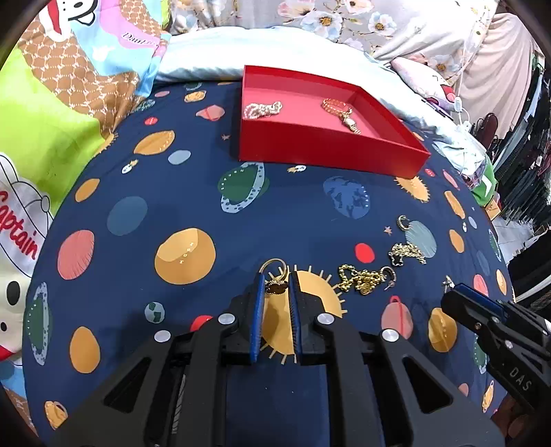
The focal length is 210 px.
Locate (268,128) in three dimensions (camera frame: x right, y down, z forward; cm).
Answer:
(-0.7, -8.6, 17.8)

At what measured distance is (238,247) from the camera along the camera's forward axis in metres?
0.154

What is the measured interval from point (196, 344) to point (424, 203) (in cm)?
29.3

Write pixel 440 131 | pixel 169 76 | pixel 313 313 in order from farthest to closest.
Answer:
pixel 440 131, pixel 169 76, pixel 313 313

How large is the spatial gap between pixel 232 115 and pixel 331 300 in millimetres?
262

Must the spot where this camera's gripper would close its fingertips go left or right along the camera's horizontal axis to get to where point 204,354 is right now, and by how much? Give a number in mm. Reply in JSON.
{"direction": "left", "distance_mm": 24}

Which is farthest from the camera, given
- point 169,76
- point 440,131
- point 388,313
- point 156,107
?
point 440,131

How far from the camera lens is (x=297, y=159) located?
214 mm

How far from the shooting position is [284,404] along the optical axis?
0.313 ft

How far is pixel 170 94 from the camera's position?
303 millimetres

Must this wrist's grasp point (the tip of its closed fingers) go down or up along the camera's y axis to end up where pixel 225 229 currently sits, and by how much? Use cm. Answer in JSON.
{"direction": "up", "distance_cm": 3.0}

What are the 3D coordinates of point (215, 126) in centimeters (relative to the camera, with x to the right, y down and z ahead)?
(-7.6, -12.4, 24.3)

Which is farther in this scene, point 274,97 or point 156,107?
point 274,97

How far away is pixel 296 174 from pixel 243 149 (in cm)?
5.9

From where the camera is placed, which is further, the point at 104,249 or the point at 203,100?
the point at 203,100

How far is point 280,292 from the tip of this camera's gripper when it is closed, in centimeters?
1.6

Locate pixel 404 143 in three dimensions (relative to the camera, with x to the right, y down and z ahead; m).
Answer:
(0.195, -0.121, 0.262)

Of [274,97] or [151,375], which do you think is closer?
[151,375]

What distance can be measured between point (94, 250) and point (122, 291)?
1.91 inches

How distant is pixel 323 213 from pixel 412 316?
0.126m

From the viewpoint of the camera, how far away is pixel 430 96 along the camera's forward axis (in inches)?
28.16

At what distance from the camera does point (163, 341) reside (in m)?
0.064

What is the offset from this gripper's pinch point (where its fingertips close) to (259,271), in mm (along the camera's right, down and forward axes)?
(-11, -1, 16)

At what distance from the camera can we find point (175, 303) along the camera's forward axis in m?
0.121

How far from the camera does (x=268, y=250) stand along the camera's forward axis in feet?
0.517

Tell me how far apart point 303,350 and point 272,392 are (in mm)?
68

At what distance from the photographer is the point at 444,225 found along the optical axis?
0.218m
